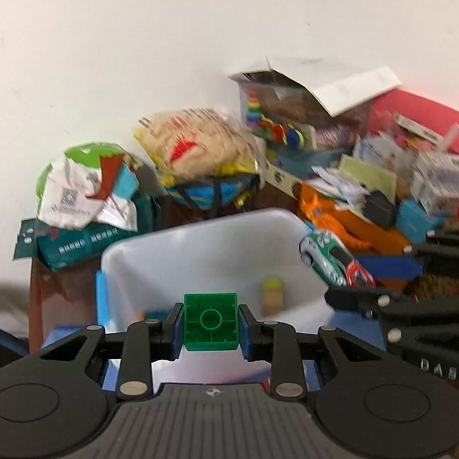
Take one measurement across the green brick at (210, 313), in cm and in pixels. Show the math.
Real span ≈ 3.1 cm
Opposite edges: (210, 293), (211, 351)
Span in the image = √((211 - 210)² + (351 - 293)²) = 58 px
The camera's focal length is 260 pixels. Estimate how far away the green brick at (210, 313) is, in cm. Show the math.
Distance = focal length · real span / span in the image = 260 · 3.1 / 58 = 13.9 cm
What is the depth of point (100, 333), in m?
0.087
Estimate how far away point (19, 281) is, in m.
0.636
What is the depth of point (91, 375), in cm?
6.8
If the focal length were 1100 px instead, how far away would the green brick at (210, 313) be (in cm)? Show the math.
Distance = focal length · real span / span in the image = 1100 · 3.1 / 58 = 58.8 cm
